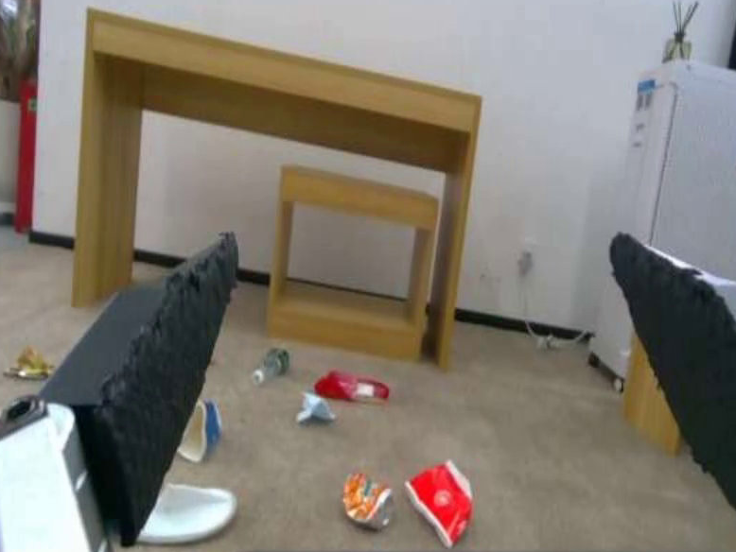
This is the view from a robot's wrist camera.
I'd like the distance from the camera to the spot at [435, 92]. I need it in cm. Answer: Around 152.9 centimetres.
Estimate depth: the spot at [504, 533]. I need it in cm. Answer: Estimated at 93.9 centimetres.
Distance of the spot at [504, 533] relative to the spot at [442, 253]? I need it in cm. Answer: roughly 93.2 centimetres
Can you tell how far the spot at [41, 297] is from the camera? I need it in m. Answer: The spot at [41, 297] sits about 1.599 metres away.
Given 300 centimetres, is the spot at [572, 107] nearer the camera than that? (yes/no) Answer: Yes
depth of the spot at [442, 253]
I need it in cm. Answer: Around 174.7 centimetres.
